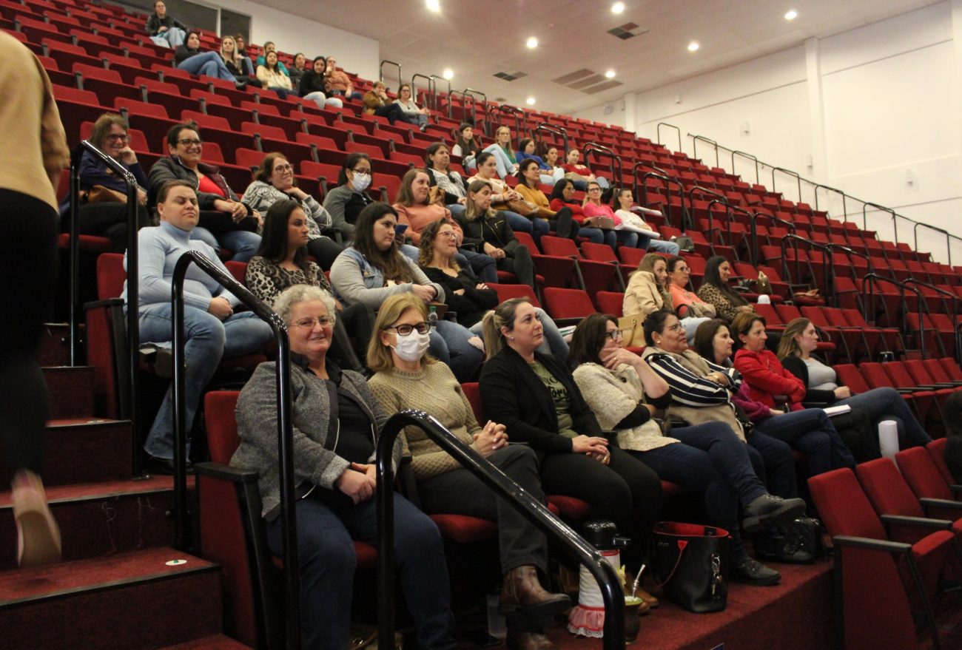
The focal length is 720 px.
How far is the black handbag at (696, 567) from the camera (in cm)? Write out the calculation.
Opposite edges: (693, 523), (693, 613)
Actual size: about 26.5 cm
Apparent size = 613 - 523 = 90 px
Distance from the camera = focal length * actual size / apparent size = 720 * 26.5 / 90 = 212.0 cm
